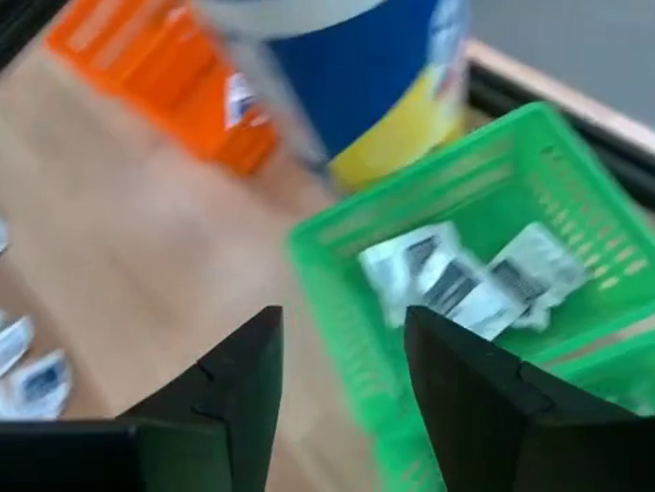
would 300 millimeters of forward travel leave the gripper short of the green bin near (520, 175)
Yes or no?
no

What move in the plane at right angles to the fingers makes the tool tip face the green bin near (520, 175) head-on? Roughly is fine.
right: 116 millimeters and up: 4 millimeters

